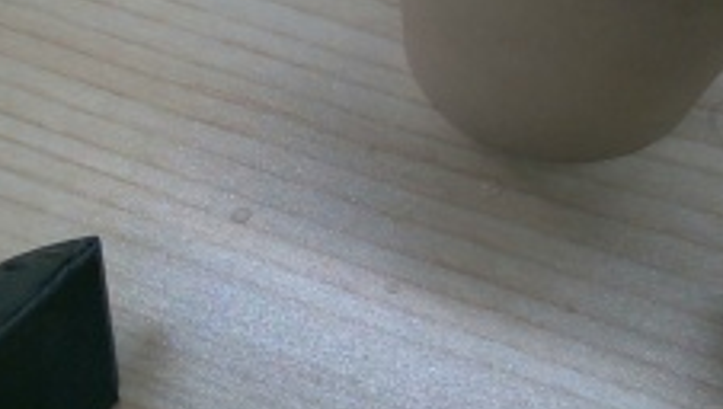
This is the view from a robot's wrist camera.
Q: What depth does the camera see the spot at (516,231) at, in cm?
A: ~10.8 cm
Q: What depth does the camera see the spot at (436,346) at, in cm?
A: ~10.1 cm
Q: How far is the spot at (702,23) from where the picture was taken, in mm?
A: ~78 mm
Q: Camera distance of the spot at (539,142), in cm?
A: ~10.7 cm
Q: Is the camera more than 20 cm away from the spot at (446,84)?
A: nope
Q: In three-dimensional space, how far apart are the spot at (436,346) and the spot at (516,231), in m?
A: ~0.022 m
